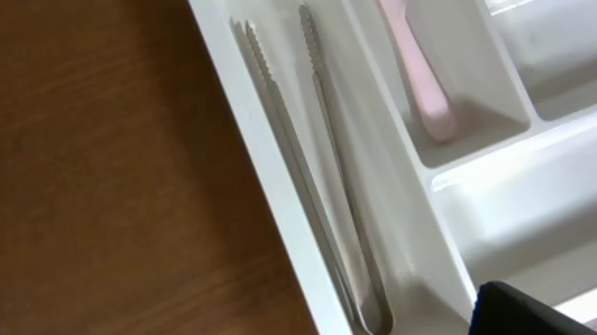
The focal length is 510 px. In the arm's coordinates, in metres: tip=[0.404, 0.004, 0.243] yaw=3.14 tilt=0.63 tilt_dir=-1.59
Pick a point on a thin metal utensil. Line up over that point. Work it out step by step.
Thin metal utensil: at (340, 246)
Where the gripper would land: (229, 246)
Error right in the image: about 0.076 m
Error up in the image: about 0.000 m
Image right, in the arm's axes = (cos(yaw), sin(yaw)) = (cos(3.14), sin(3.14)) = (-1.000, 0.002)
Image up, in the arm's axes = (-sin(yaw), cos(yaw)) = (-0.002, -1.000)
Move = error right * image right + error up * image up = 0.076 * (-1.000, 0.002) + 0.000 * (-0.002, -1.000) = (-0.076, 0.000) m
New position = tip + move = (0.404, 0.004) + (-0.076, 0.000) = (0.328, 0.004) m
Length of the move = sqrt((-0.076)^2 + 0.000^2) = 0.076 m
Lined up before the move (within 0.02 m)? 0.076 >= 0.02, so no
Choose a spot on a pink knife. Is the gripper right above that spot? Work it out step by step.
Pink knife: at (434, 108)
Where the gripper would land: (229, 246)
Error right in the image: about 0.144 m
Error up in the image: about 0.096 m
Image right, in the arm's axes = (cos(yaw), sin(yaw)) = (cos(3.14), sin(3.14)) = (-1.000, 0.002)
Image up, in the arm's axes = (-sin(yaw), cos(yaw)) = (-0.002, -1.000)
Move = error right * image right + error up * image up = 0.144 * (-1.000, 0.002) + 0.096 * (-0.002, -1.000) = (-0.144, -0.096) m
New position = tip + move = (0.404, 0.004) + (-0.144, -0.096) = (0.260, -0.092) m
Length of the move = sqrt((-0.144)^2 + (-0.096)^2) = 0.173 m
Lined up (within 0.02 m)? 0.173 >= 0.02, so no
